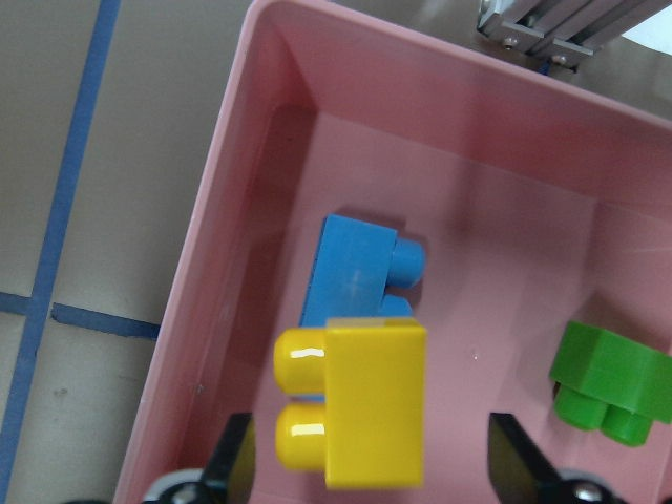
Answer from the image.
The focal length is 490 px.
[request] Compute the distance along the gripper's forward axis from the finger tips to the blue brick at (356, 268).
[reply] ~9.6 cm
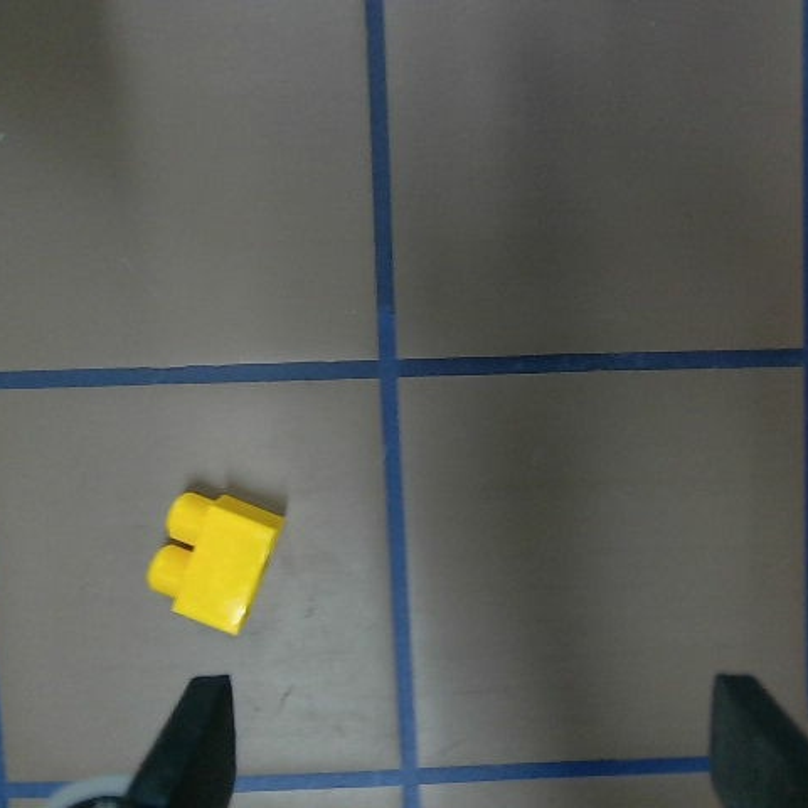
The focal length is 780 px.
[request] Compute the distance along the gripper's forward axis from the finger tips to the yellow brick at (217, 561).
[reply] ~24.8 cm
